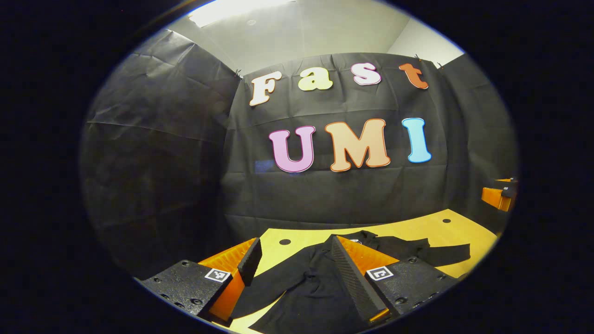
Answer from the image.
1. Estimate the distance between the camera and pixel <265, 207>.
866 mm
2. How do pixel <291, 207> and pixel <355, 266> compare, which is closer to the camera?
pixel <355, 266>
3. Is pixel <267, 207> in excess of 540 mm from the lens?
yes
4. Depth of pixel <274, 158> from the viewer?
880 mm
5. I'd like the distance from the camera to pixel <288, 202>.
836 mm
6. Find the distance between pixel <230, 139> and the camera.
942 mm
7. How far is it from pixel <288, 202> over to pixel <265, 207>?
156 mm
